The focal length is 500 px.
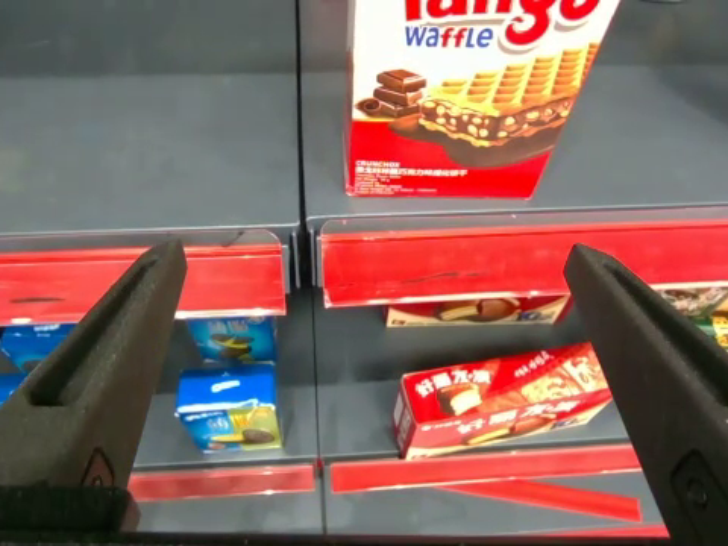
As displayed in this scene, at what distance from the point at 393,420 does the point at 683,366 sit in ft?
1.70

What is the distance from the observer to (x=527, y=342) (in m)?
0.64

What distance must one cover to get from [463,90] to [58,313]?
0.22 metres

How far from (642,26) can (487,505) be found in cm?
55.6

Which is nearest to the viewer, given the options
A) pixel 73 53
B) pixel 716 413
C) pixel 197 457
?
pixel 716 413

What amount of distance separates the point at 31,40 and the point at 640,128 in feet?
1.36

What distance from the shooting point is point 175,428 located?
1.832 feet

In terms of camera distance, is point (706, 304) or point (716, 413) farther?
point (706, 304)

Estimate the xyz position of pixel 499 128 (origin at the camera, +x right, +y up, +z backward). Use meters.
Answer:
(0.060, 0.065, -0.222)

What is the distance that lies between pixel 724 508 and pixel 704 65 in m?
0.37

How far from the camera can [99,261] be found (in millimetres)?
237

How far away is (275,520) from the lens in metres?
0.58

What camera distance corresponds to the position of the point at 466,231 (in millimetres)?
252

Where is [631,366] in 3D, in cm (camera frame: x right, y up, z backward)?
(5.3, -1.8, -9.9)

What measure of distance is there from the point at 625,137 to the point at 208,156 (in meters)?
0.24

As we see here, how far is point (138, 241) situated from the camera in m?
0.24

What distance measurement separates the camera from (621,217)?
0.26 meters

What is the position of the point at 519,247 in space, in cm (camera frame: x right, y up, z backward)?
(8.0, 1.3, -25.8)

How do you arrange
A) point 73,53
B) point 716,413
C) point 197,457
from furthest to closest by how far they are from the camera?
point 197,457 → point 73,53 → point 716,413

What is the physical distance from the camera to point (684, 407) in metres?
0.08

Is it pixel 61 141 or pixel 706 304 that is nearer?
pixel 61 141

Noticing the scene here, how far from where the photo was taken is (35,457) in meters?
0.07

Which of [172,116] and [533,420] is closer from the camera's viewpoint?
[172,116]
